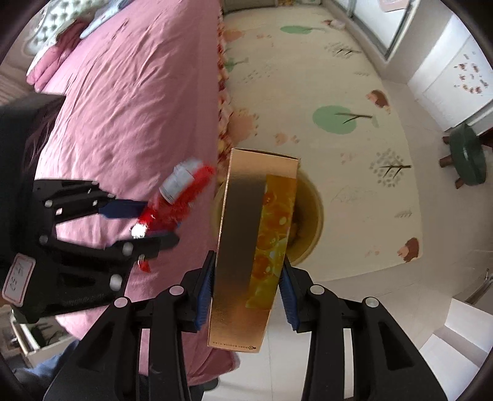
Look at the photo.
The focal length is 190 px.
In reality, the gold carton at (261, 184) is 0.035 m wide.
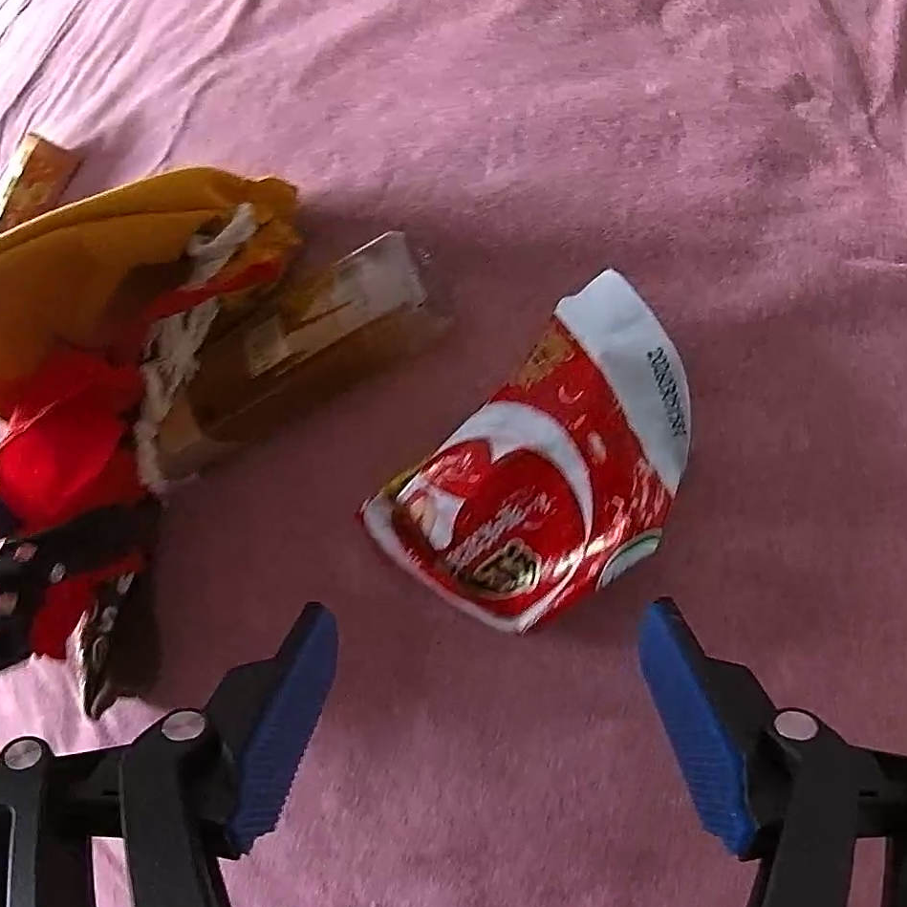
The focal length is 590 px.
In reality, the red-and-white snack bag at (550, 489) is 0.051 m wide.
